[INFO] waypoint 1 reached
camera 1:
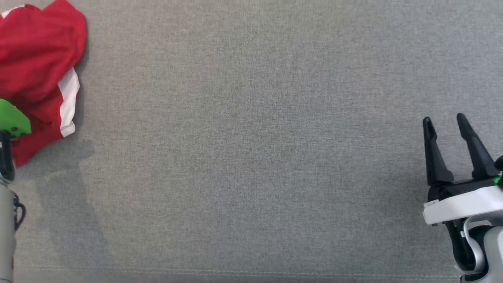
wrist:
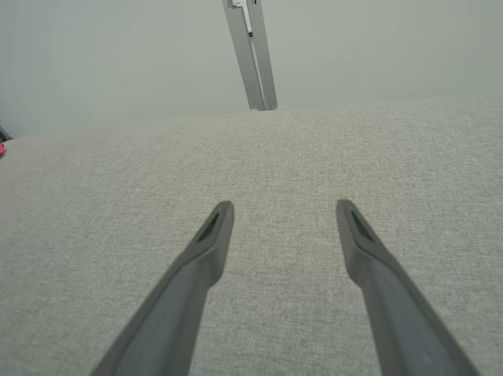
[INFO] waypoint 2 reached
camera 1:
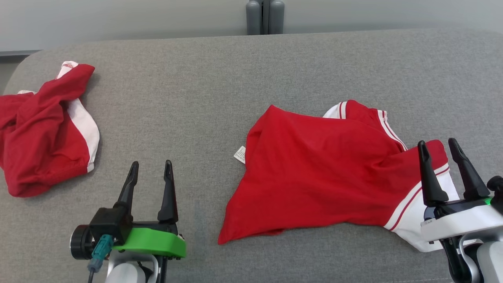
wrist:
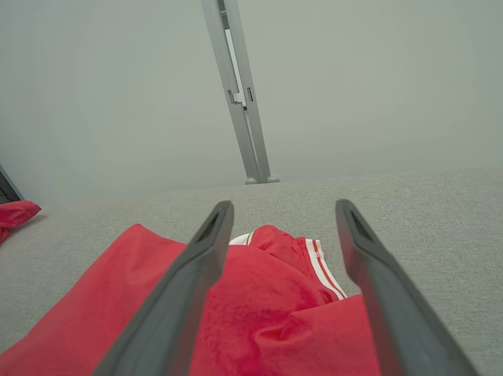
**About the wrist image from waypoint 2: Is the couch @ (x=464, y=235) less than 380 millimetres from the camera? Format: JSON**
{"answer": true}

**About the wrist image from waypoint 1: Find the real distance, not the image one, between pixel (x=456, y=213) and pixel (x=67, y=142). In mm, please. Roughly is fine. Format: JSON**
{"answer_mm": 503}

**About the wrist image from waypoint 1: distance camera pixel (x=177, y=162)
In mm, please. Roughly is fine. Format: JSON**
{"answer_mm": 289}

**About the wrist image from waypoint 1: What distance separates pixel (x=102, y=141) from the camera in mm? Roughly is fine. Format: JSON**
{"answer_mm": 391}

